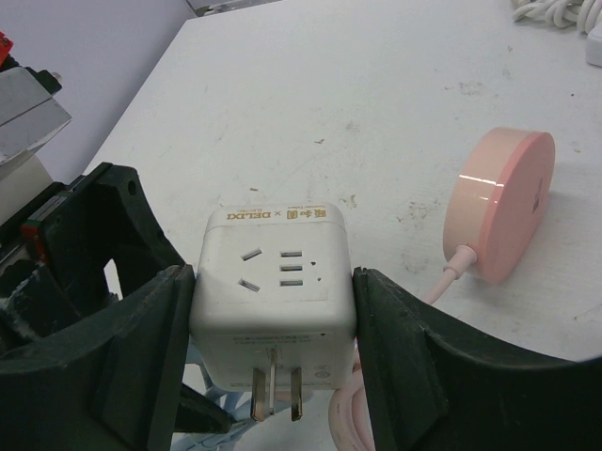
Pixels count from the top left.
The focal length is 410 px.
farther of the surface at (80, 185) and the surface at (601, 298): The surface at (601, 298).
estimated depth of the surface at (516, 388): 5 centimetres.
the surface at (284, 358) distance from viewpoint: 14 centimetres.
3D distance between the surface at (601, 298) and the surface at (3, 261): 33 centimetres.
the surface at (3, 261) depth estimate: 15 centimetres.
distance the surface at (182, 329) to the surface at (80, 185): 10 centimetres.
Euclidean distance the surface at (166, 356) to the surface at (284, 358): 5 centimetres.
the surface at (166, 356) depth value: 11 centimetres.
